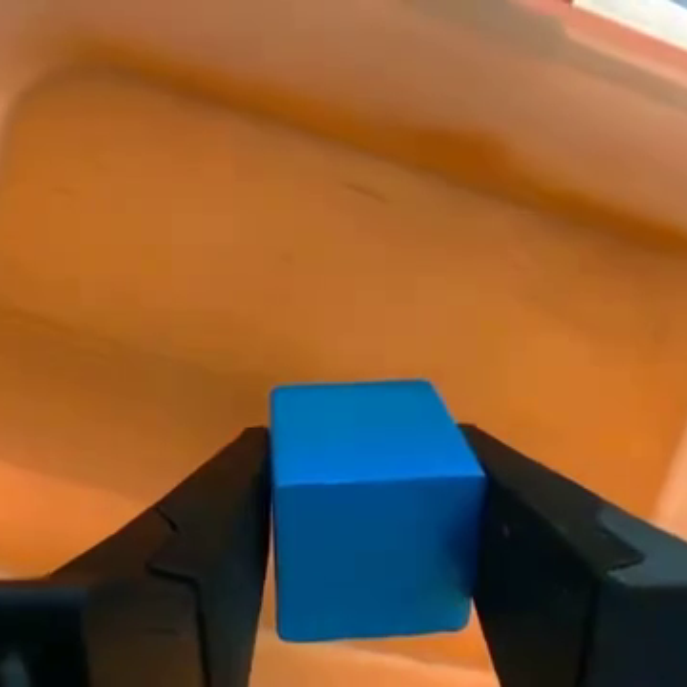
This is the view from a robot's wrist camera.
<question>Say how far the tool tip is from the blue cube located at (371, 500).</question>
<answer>Approx. 2.5 cm.</answer>
